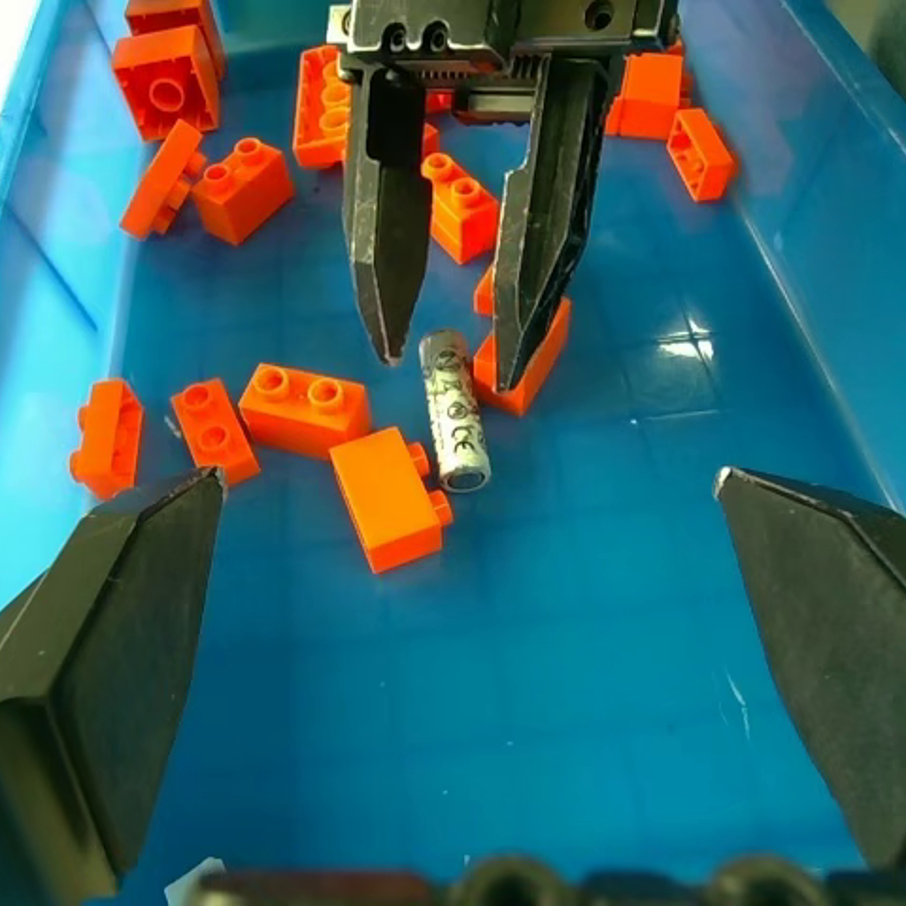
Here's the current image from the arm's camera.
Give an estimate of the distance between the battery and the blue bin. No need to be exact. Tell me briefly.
About 7 cm.
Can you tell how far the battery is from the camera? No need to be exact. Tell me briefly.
It's about 20 cm away.
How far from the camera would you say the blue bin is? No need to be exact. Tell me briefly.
Around 18 cm.
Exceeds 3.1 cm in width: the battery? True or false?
False
